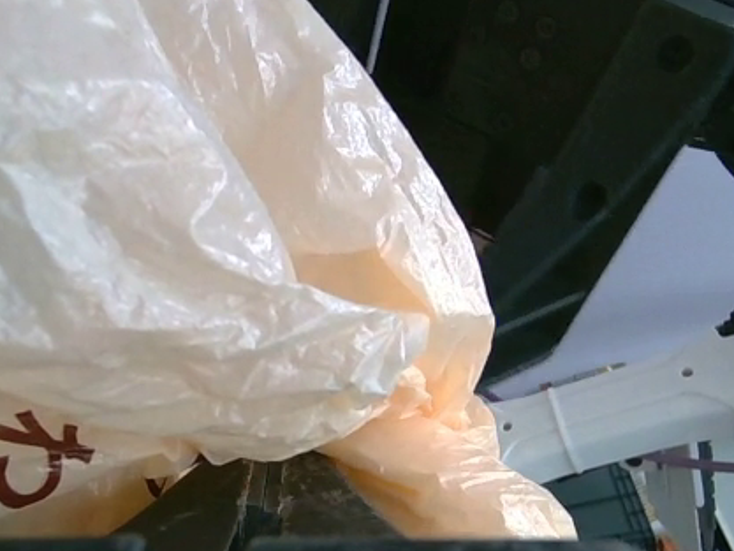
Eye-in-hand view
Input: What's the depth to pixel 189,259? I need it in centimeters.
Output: Around 8.0 cm
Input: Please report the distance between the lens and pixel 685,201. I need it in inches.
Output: Around 28.8 in
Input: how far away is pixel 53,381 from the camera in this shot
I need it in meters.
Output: Around 0.072 m
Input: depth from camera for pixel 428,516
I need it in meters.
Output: Around 0.098 m
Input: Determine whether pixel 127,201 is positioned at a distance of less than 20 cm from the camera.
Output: Yes
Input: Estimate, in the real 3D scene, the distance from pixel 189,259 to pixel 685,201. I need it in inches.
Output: Around 29.0 in
